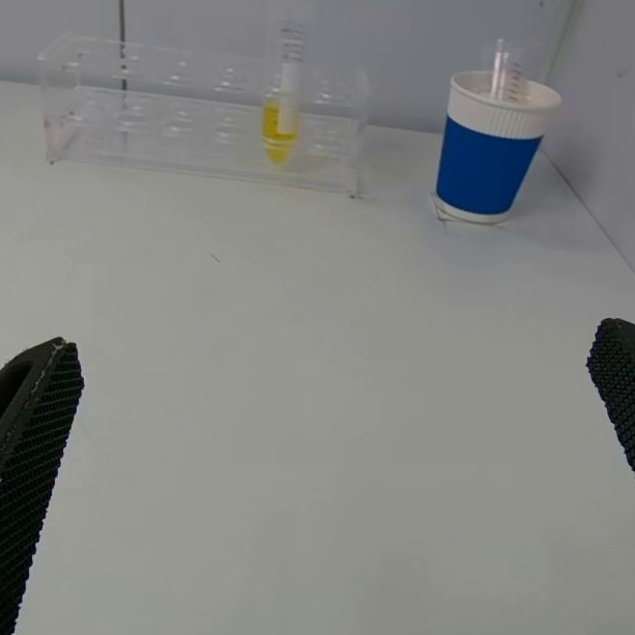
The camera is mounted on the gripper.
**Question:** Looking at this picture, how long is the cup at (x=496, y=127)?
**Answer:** It comes to about 91mm.

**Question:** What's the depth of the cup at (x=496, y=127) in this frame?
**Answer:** 456mm, roughly.

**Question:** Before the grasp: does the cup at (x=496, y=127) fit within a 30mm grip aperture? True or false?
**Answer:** False.

